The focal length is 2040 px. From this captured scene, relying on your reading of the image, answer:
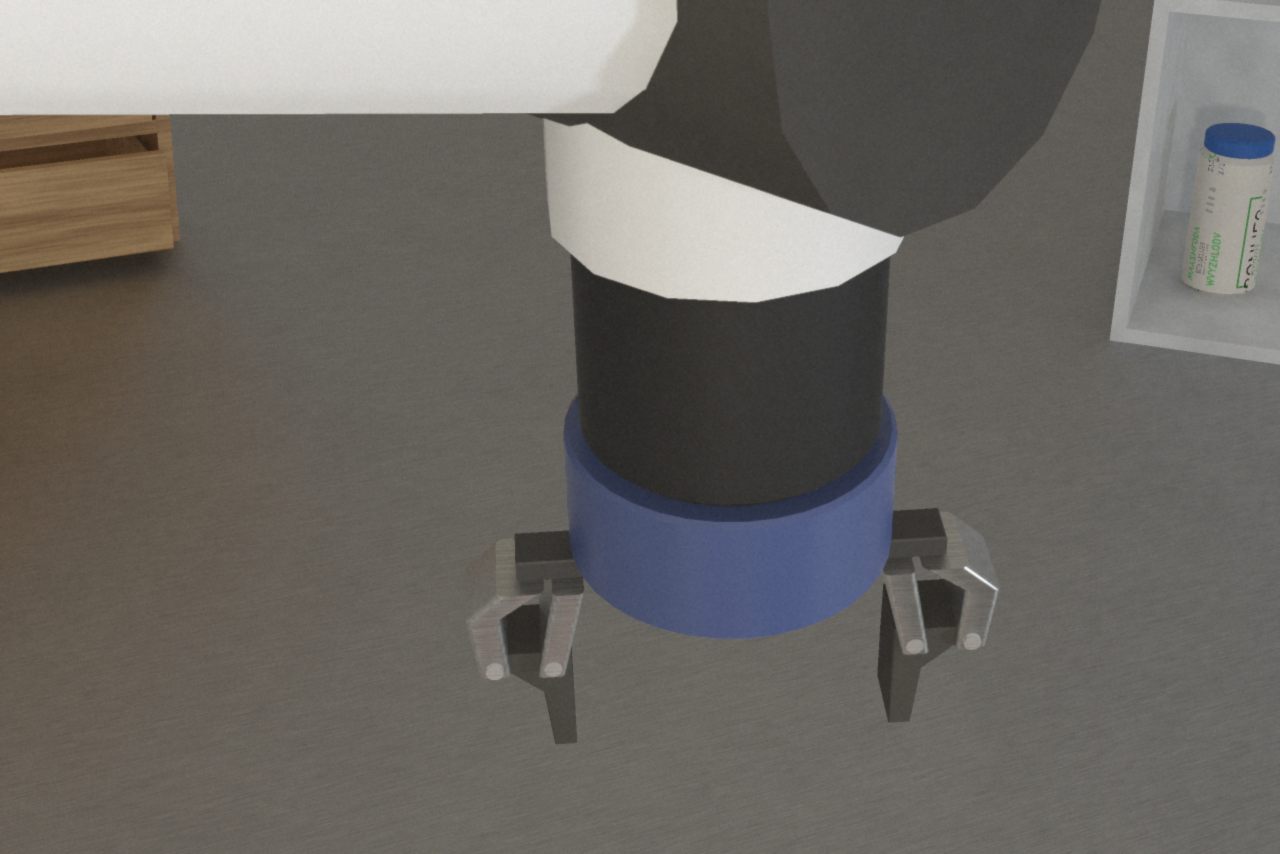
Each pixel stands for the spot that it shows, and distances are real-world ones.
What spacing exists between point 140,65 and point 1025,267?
1.614m

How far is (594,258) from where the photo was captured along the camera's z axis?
0.435 meters

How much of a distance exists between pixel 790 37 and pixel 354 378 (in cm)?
128.0

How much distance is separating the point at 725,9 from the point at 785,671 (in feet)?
2.994

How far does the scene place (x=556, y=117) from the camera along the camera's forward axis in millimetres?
424

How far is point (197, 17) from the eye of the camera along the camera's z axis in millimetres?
302

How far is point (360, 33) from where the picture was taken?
0.324m

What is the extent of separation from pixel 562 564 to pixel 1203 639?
2.828 ft

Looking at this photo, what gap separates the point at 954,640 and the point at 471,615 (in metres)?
0.126

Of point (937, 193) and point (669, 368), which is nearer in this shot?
point (937, 193)

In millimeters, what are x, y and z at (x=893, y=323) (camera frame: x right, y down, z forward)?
(216, -88, 1734)

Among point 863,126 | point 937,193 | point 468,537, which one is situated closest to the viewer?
point 863,126

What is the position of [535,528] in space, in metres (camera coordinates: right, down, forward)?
(-0.072, 0.069, 1.394)

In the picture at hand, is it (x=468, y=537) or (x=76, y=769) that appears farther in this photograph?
(x=468, y=537)

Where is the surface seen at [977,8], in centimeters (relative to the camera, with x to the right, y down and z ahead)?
(6.5, -8.1, 39.2)

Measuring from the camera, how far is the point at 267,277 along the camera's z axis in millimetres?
1799

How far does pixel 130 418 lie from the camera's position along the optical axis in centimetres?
153.6

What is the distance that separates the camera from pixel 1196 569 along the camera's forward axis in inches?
53.62

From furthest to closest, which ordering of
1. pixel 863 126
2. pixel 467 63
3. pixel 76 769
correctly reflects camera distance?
pixel 76 769, pixel 863 126, pixel 467 63

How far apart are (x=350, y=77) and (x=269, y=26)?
0.024m

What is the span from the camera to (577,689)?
3.988 ft

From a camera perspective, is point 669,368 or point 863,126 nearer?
point 863,126

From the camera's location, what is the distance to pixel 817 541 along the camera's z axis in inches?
18.61
